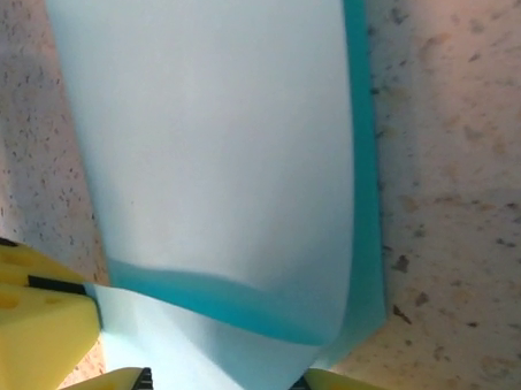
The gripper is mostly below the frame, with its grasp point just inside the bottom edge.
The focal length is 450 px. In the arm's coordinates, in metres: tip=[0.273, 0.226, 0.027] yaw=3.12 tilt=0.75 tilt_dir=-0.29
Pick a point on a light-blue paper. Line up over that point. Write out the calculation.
Light-blue paper: at (213, 55)
Spot straight below the gripper: (272, 351)
Gap right in the picture ≈ -0.018 m
Gap up in the picture ≈ 0.067 m
Picture right, in the arm's axes = (cos(yaw), sin(yaw)) = (cos(3.12), sin(3.12)) = (-1.000, 0.022)
Picture up, in the arm's axes = (-sin(yaw), cos(yaw)) = (-0.022, -1.000)
Move = gap right × picture right + gap up × picture up = -0.018 × (-1.000, 0.022) + 0.067 × (-0.022, -1.000) = (0.017, -0.067) m
Target = tip + move = (0.273, 0.226) + (0.017, -0.067) = (0.290, 0.159) m
Distance to move = √(0.017² + (-0.067)²) = 0.069 m
Lined up before the move (within 0.02 m)? 0.069 ≥ 0.02, so no
